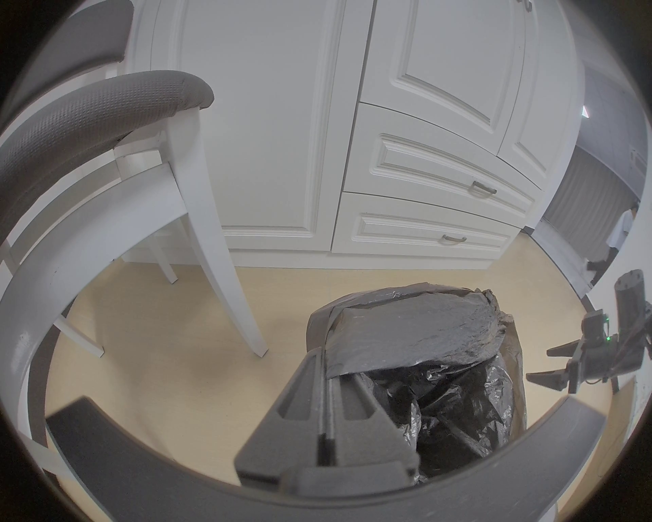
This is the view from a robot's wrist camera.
(1) Measure how much further back the point at (x=255, y=258) is relative to the point at (x=258, y=228).
a) 8 cm b) 16 cm c) 11 cm
Solution: a) 8 cm
(2) am i right that the point at (x=462, y=259) is further from camera than the point at (x=273, y=104)
a) No b) Yes
Solution: b) Yes
(3) Which of the point at (x=475, y=184) or the point at (x=206, y=122) is the shorter distance from the camera?
a) the point at (x=475, y=184) b) the point at (x=206, y=122)
Solution: b) the point at (x=206, y=122)
